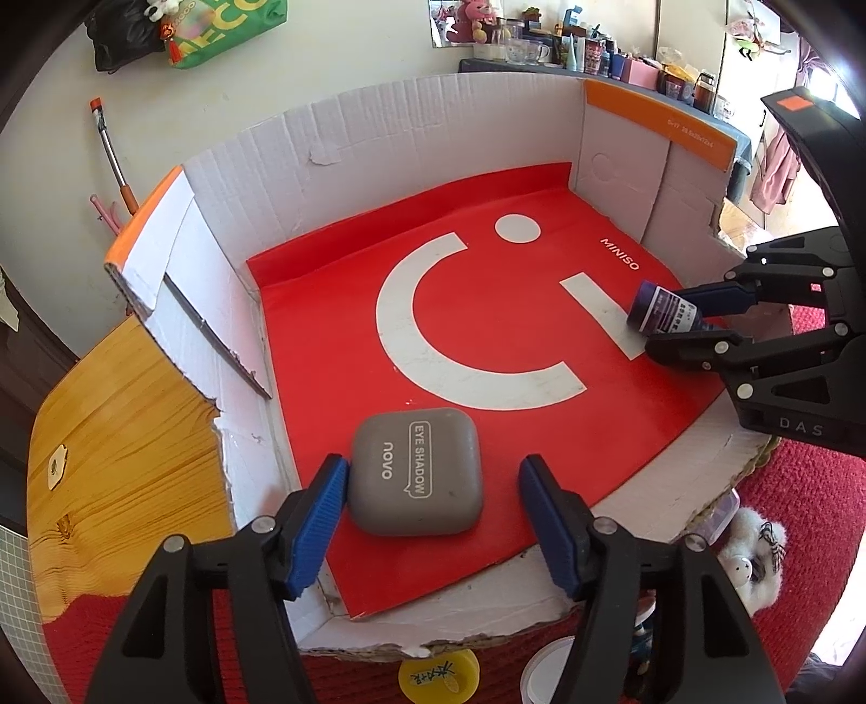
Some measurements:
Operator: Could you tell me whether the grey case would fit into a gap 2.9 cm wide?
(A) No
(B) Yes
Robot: A
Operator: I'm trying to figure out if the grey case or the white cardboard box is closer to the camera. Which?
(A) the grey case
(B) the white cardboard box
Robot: A
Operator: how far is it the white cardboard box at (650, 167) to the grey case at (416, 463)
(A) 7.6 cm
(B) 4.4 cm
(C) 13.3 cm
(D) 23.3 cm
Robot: D
